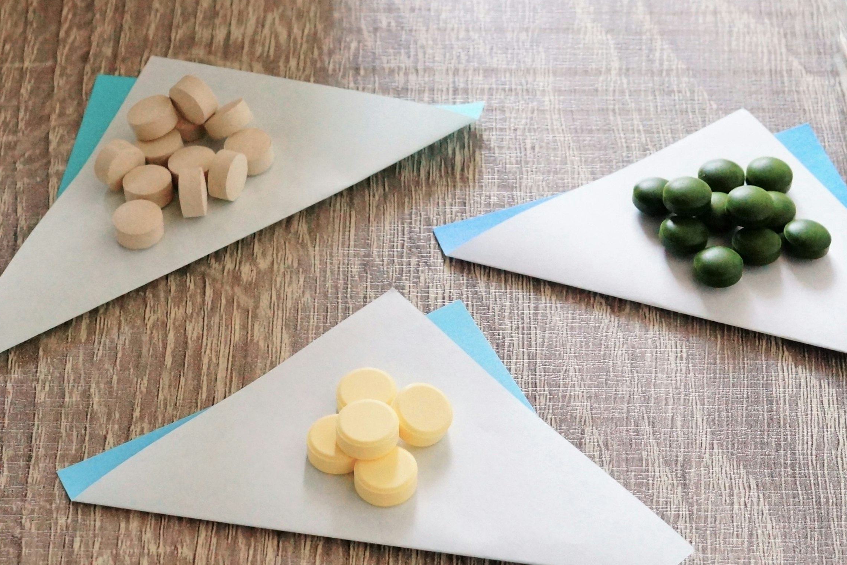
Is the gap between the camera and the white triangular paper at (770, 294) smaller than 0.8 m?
yes
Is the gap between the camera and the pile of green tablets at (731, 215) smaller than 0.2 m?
no
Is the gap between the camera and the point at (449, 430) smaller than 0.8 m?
yes
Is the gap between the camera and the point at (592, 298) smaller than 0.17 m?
no
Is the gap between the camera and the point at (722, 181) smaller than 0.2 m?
no
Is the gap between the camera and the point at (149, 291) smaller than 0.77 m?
yes
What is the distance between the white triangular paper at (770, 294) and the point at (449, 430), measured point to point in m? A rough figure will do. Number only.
0.07
